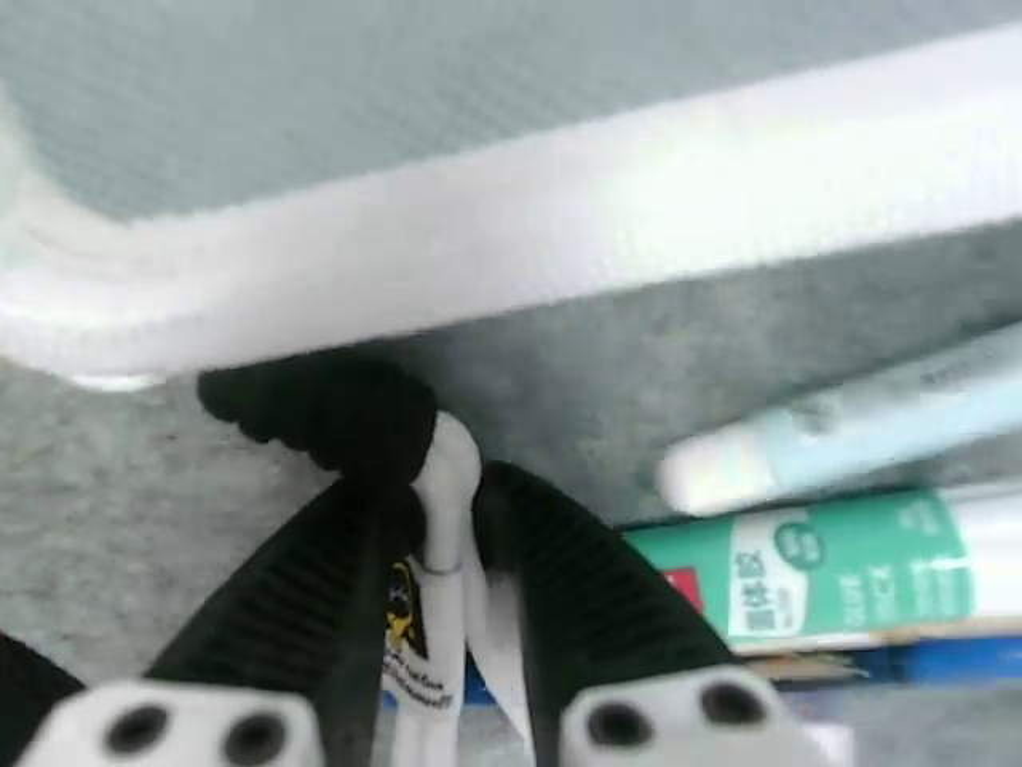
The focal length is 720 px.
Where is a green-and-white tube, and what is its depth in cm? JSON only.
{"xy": [813, 576], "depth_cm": 11.8}
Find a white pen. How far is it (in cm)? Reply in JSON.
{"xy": [435, 558], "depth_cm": 12.0}
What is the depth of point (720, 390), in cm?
10.5
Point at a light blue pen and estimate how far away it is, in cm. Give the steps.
Pixel: (847, 425)
Endpoints: (834, 387), (863, 475)
Apparent span = sqrt((863 - 834)^2 + (475 - 387)^2) = 93 px
Physical span: about 1.3 cm
Distance from the camera = focal length * physical span / apparent span = 720 * 1.3 / 93 = 10.1 cm
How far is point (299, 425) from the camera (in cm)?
11.2
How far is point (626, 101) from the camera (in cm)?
8.4
